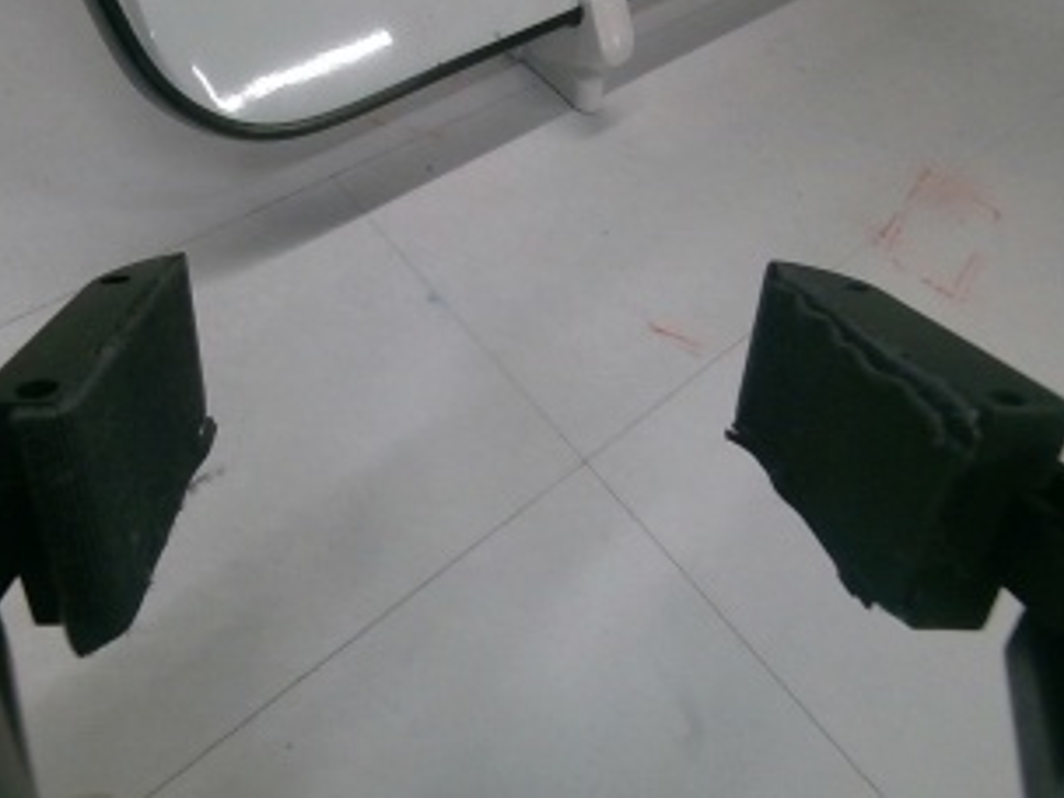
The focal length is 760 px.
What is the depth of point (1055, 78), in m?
0.258
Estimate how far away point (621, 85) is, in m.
0.220
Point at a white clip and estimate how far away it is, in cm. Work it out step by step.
Location: (572, 54)
Edge pixels: (556, 85), (628, 4)
Apparent size = sqrt((628 - 556)^2 + (85 - 4)^2) = 108 px
True size ≈ 2.7 cm
Distance from the camera = focal length * true size / apparent size = 760 * 2.7 / 108 = 19.0 cm
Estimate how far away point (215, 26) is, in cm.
14.1
